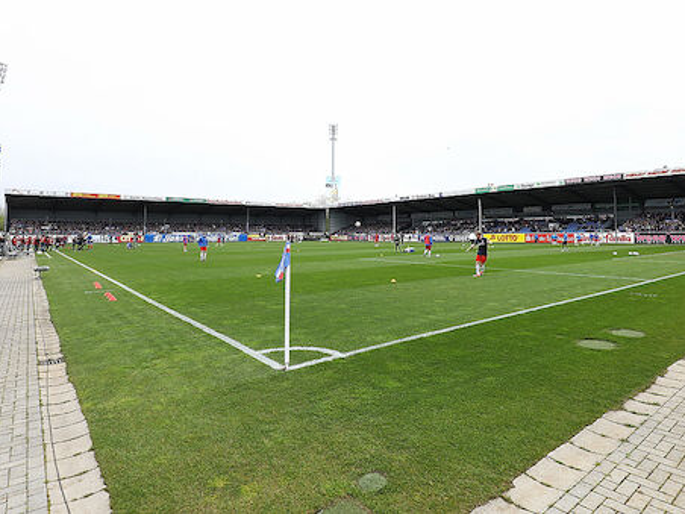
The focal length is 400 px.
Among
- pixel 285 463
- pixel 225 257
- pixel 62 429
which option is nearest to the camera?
pixel 285 463

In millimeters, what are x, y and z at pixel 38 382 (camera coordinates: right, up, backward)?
(-4280, -1796, -6196)

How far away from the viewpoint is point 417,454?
141 inches

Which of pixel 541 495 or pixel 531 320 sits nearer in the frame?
pixel 541 495

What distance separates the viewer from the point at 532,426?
3.93m

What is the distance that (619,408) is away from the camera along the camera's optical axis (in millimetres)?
4360

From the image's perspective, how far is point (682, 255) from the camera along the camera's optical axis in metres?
28.6

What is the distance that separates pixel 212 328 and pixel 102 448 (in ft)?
16.5

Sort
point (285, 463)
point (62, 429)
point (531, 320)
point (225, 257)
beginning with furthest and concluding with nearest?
point (225, 257) > point (531, 320) > point (62, 429) > point (285, 463)

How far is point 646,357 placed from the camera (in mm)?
6049

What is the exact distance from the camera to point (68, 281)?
62.9 feet

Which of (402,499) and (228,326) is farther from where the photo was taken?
(228,326)

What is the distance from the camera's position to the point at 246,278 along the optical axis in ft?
61.9

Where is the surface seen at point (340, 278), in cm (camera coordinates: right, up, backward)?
(-2, -97, -1830)

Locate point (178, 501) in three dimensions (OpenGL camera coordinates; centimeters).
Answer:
(-122, -184, -317)

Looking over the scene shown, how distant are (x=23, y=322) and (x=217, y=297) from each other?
183 inches

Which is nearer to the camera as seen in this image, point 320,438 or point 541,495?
point 541,495

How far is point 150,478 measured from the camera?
138 inches

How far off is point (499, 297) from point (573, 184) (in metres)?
57.1

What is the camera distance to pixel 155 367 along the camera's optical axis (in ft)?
21.5

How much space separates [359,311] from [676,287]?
11787mm

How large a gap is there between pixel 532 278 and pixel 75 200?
8890cm

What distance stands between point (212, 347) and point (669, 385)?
7146 millimetres
